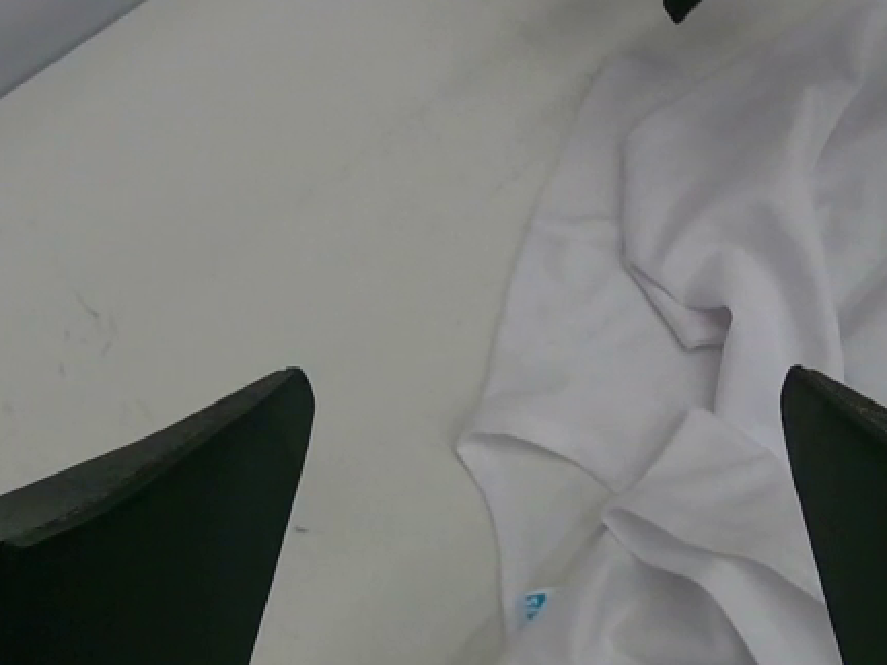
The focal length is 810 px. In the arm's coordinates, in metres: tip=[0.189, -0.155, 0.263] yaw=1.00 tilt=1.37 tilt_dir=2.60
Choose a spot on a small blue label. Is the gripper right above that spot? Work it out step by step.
Small blue label: at (536, 608)
Spot straight below the gripper: (646, 585)
Error right in the image: about -0.052 m
Error up in the image: about -0.010 m
Image right, in the arm's axes = (cos(yaw), sin(yaw)) = (cos(1.00), sin(1.00)) = (0.540, 0.841)
Image up, in the arm's axes = (-sin(yaw), cos(yaw)) = (-0.841, 0.540)
Move = error right * image right + error up * image up = -0.052 * (0.540, 0.841) + (-0.010) * (-0.841, 0.540) = (-0.020, -0.049) m
Target = tip + move = (0.189, -0.155) + (-0.020, -0.049) = (0.169, -0.204) m
Distance to move = sqrt((-0.020)^2 + (-0.049)^2) = 0.053 m
Lined up (within 0.02 m)? 0.053 >= 0.02, so no
